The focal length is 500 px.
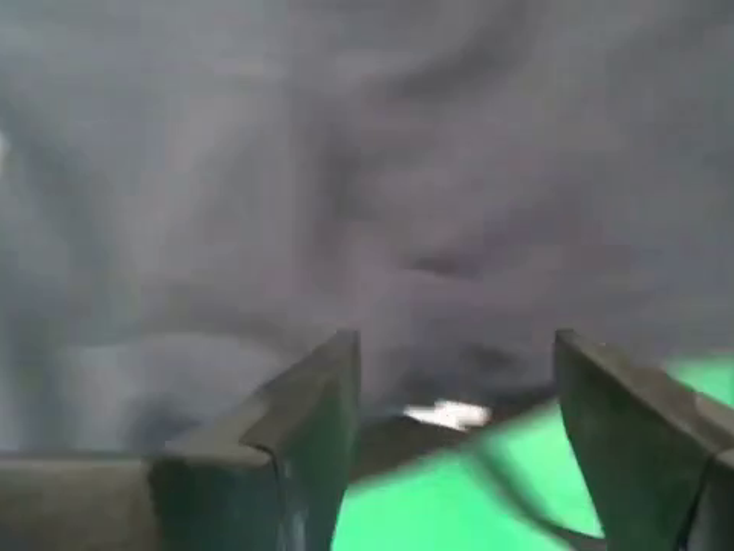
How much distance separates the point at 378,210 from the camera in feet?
0.856

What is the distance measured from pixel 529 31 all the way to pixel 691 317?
174 millimetres

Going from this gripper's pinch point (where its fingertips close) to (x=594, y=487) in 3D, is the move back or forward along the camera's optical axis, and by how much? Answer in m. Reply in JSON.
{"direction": "back", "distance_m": 0.024}

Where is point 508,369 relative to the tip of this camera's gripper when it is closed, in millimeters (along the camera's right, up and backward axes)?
(51, -29, -136)

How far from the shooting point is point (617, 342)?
9.37 inches

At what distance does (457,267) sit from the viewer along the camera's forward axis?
0.252 metres

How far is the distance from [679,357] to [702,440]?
0.700ft

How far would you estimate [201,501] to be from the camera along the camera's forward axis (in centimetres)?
4.0

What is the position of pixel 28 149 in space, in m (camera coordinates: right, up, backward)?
(-0.185, 0.070, -0.287)

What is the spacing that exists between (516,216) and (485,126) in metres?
0.051

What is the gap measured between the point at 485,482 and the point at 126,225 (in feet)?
0.754

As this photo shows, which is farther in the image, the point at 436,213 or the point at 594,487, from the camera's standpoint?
the point at 436,213

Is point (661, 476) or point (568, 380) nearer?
point (661, 476)

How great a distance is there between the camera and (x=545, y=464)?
23.7 centimetres

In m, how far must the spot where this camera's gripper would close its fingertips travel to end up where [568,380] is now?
0.024

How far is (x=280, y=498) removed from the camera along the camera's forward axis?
0.058 m

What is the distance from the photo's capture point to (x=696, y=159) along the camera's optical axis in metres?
0.245

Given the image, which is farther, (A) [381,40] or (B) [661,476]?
(A) [381,40]

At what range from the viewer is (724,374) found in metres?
0.232

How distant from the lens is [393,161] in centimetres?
26.3

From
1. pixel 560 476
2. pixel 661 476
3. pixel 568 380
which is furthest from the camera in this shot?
pixel 560 476

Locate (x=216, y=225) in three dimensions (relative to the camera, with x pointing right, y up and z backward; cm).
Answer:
(-7.8, 2.6, -26.8)

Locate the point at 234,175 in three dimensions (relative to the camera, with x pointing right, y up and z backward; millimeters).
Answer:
(-70, 53, -271)

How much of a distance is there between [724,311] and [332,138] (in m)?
0.223

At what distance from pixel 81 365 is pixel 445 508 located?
200 mm

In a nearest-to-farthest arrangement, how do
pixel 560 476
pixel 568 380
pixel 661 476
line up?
pixel 661 476 < pixel 568 380 < pixel 560 476

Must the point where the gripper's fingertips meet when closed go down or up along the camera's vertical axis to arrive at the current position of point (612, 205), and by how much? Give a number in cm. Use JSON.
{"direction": "up", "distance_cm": 5.5}
